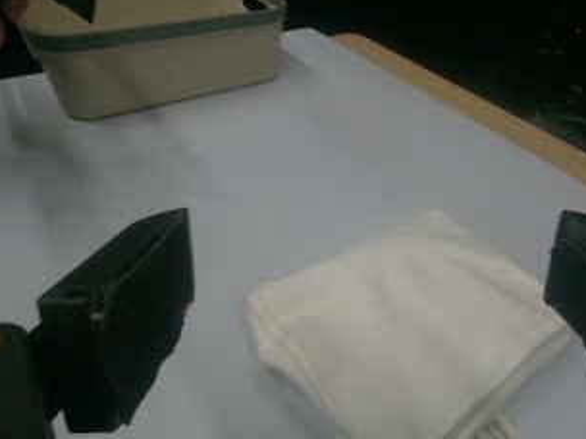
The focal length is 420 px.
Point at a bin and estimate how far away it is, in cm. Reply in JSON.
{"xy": [155, 39], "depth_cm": 40.2}
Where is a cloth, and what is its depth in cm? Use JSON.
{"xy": [421, 328], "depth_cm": 24.1}
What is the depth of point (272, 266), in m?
0.303
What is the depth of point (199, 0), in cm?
58.7
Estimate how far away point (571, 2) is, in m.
1.507
